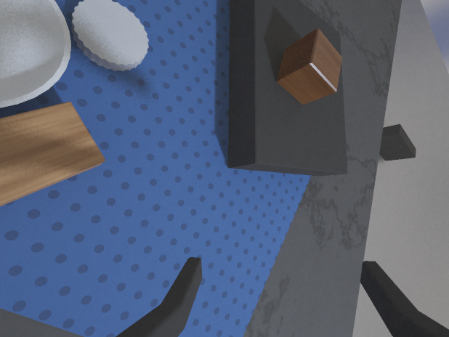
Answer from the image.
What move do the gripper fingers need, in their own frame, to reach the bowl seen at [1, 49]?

16.4cm left, 10.7cm up, 5.2cm forward

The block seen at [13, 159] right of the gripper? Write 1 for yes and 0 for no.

0

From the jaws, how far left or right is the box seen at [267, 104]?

0.4cm left

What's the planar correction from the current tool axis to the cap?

12.0cm left, 12.6cm up

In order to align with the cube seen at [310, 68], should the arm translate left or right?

right

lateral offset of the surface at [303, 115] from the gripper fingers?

3.6cm right

